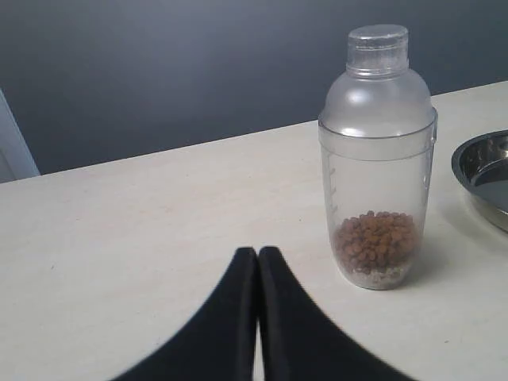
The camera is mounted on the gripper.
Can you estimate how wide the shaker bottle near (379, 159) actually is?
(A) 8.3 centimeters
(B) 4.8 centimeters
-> A
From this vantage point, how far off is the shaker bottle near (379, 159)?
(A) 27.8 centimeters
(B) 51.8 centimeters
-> A
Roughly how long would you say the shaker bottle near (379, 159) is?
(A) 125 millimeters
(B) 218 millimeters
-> B
